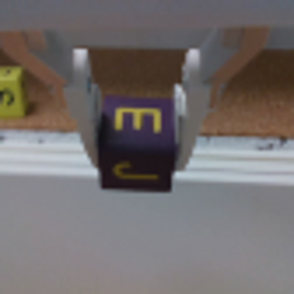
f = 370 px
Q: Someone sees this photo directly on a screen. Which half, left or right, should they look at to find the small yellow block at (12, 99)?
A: left
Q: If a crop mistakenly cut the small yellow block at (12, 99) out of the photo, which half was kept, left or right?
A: right
